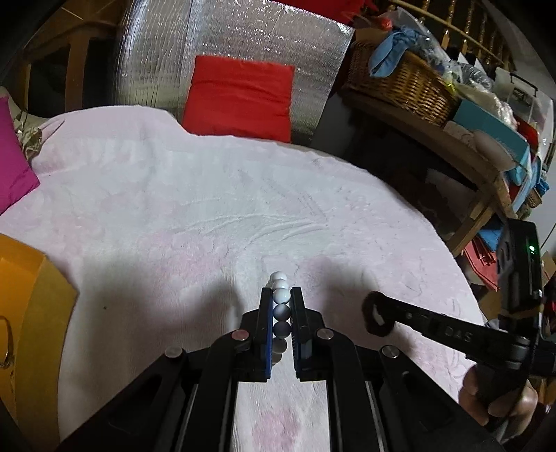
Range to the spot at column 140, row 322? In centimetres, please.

14.9 cm

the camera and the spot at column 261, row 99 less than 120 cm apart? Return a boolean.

true

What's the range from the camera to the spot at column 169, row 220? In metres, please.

0.243 m

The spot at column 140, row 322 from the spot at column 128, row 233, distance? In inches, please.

4.5 in

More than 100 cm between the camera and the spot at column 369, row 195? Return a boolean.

false

